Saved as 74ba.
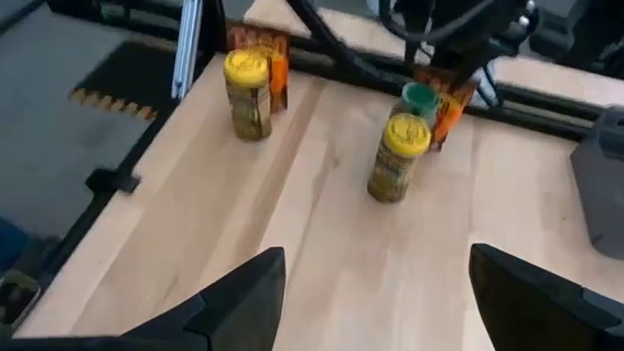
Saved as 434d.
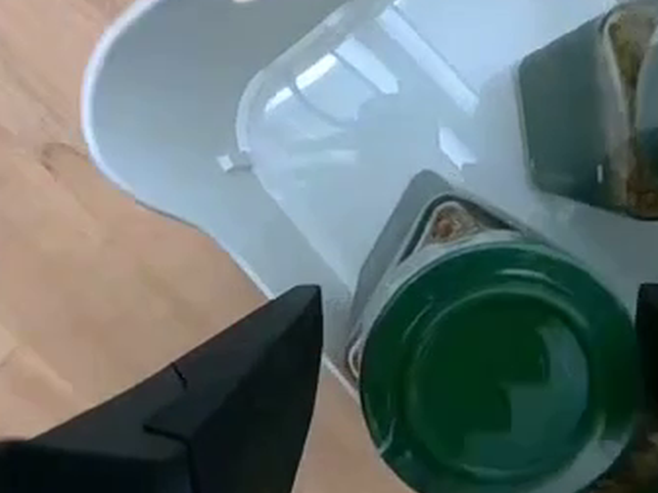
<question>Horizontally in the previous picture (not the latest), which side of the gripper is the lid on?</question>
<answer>Right</answer>
